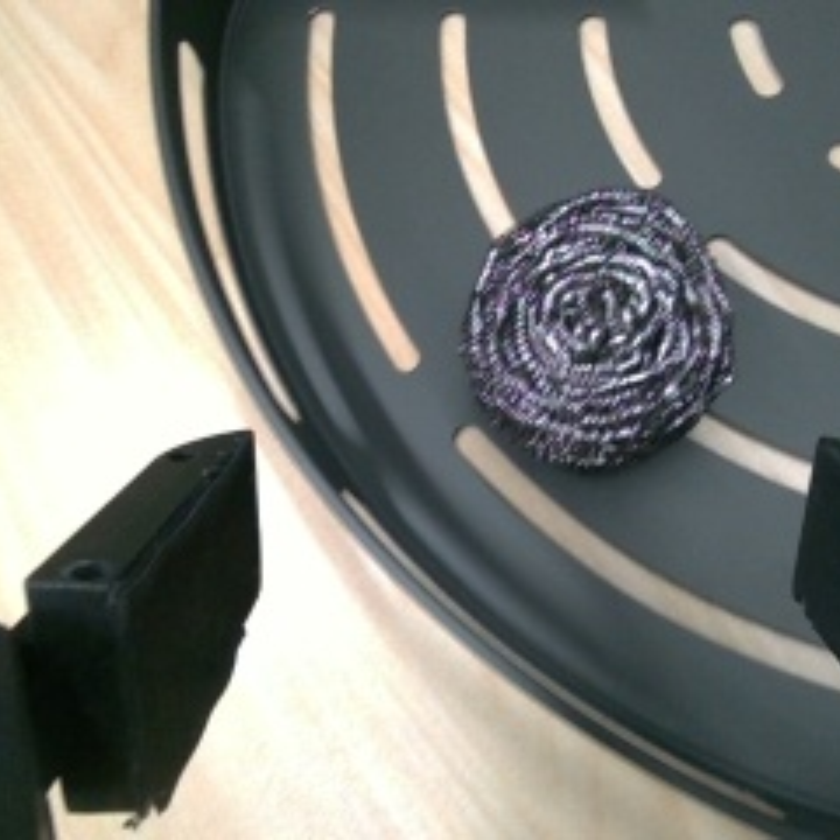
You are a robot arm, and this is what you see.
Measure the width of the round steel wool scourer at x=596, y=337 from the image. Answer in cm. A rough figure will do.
6 cm
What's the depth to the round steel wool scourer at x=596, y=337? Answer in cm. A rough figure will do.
15 cm
